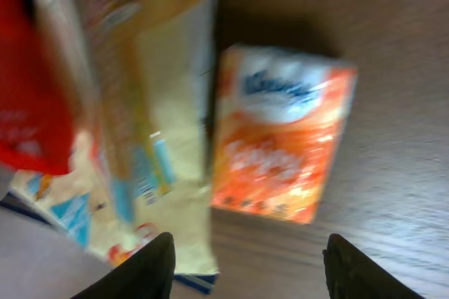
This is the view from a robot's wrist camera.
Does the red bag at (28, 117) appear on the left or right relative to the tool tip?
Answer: Left
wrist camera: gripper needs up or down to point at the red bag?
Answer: Up
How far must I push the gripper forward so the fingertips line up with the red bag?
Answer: 3.3 centimetres
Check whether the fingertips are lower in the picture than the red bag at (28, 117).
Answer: Yes
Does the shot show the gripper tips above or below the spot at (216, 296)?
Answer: Above
